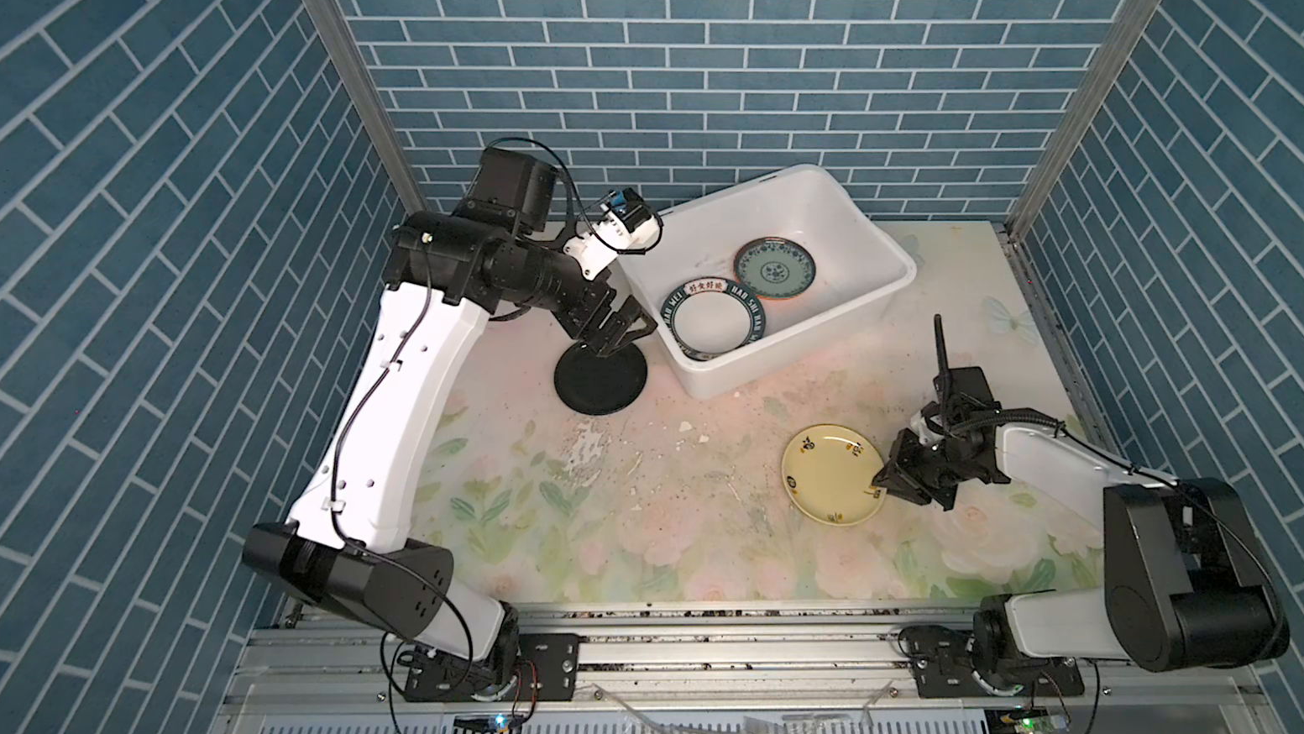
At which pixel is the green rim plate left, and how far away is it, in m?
(709, 319), 1.068 m
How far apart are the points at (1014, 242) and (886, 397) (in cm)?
52.1
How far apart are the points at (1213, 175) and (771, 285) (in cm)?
64.5
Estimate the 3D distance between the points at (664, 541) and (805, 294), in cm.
48.4
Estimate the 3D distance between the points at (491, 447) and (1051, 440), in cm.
74.8
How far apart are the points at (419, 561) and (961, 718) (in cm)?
65.6
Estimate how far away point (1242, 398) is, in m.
0.760
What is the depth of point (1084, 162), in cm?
107.3
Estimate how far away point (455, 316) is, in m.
0.441
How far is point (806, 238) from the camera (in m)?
1.214
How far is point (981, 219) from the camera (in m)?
1.249
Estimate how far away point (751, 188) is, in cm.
109.4
